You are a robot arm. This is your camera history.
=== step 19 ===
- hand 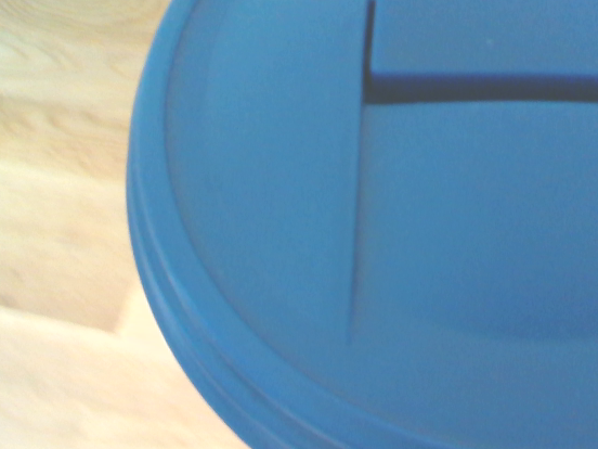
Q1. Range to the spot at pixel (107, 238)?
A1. Approx. 44.5cm.

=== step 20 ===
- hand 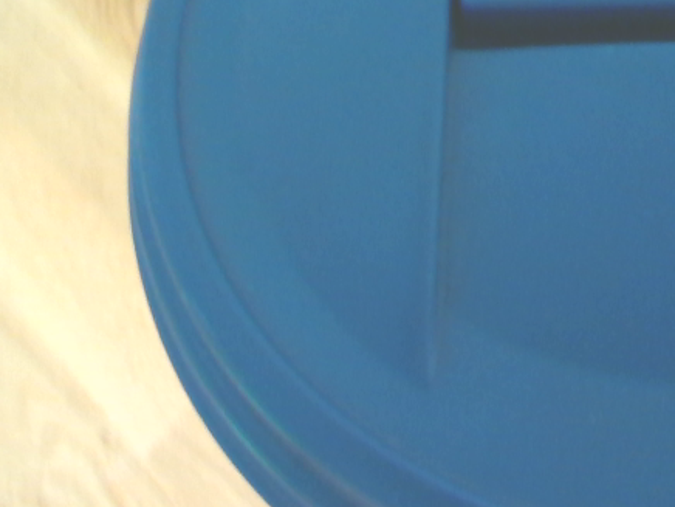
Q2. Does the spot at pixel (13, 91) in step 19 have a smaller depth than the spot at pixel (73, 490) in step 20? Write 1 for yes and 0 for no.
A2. 0

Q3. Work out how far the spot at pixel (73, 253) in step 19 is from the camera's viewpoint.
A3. Approx. 44.4cm.

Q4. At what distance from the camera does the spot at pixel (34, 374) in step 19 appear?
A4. Approx. 42.1cm.

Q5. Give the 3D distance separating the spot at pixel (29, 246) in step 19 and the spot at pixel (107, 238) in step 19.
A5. Approx. 5.2cm.

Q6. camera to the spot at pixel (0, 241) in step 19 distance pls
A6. Approx. 45.0cm.

